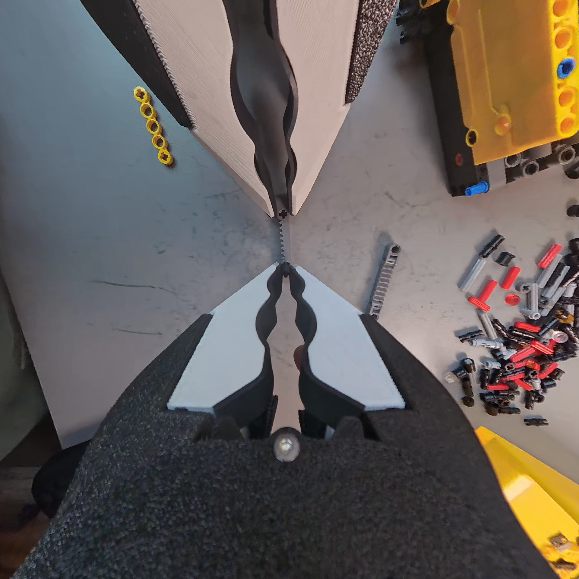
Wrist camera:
1. closest to cam between the spot at pixel (108, 85) and the spot at pixel (238, 413)?
The spot at pixel (238, 413).
2. Along the optical axis, what's the offset from the spot at pixel (413, 1) to the spot at pixel (44, 166)?
3.6 centimeters.
3. is the camera less than 31 centimeters away from the spot at pixel (494, 441)
(Y/N)
Y.
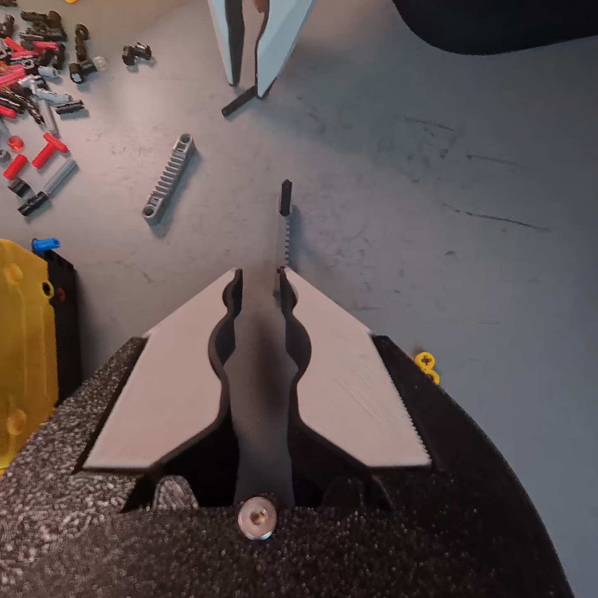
4. closest to cam between the spot at pixel (193, 4) and the spot at pixel (315, 263)?
The spot at pixel (315, 263).
5. is the camera less than 30 centimeters away from the spot at pixel (219, 239)
(Y/N)
Y.
